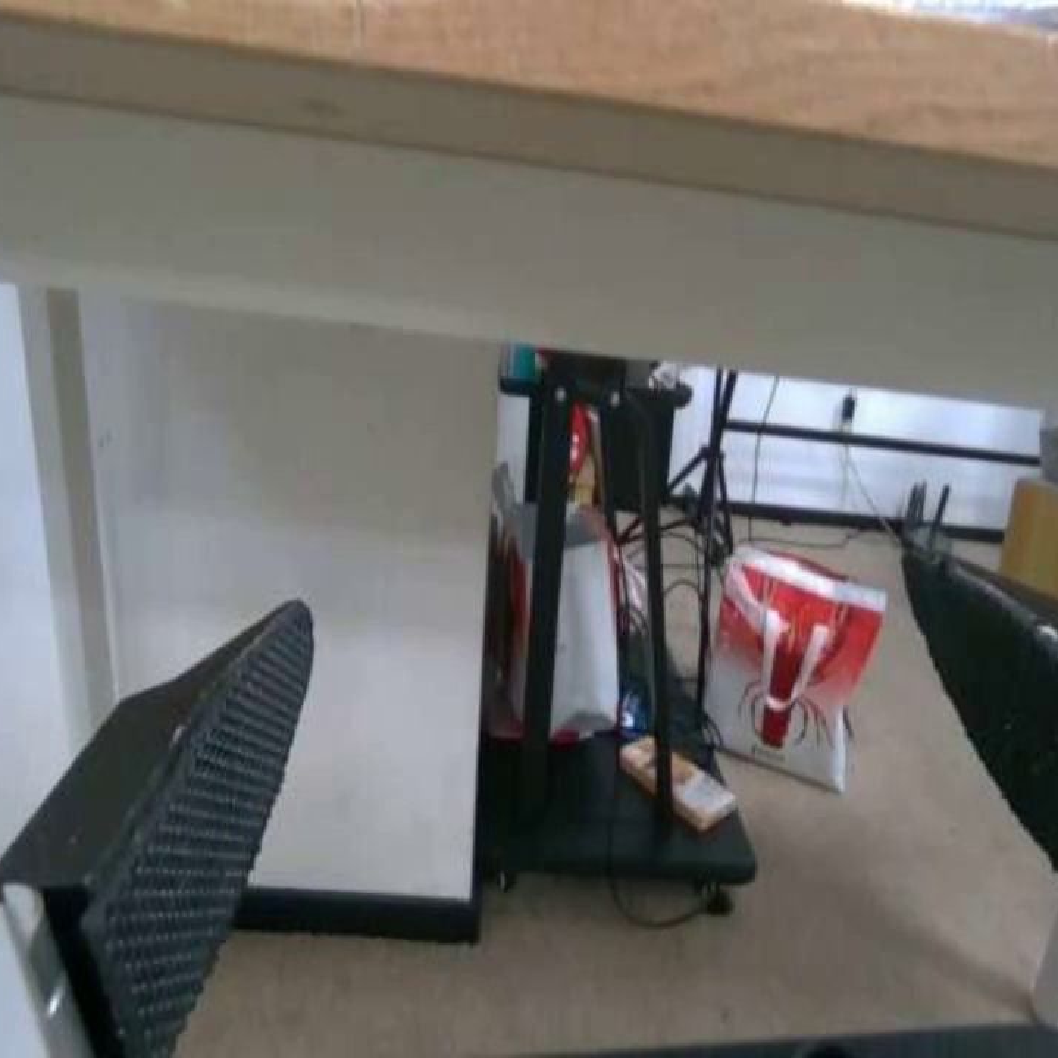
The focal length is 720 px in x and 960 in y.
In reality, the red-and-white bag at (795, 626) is 0.3 m wide.
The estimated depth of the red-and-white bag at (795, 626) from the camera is 1.3 m.
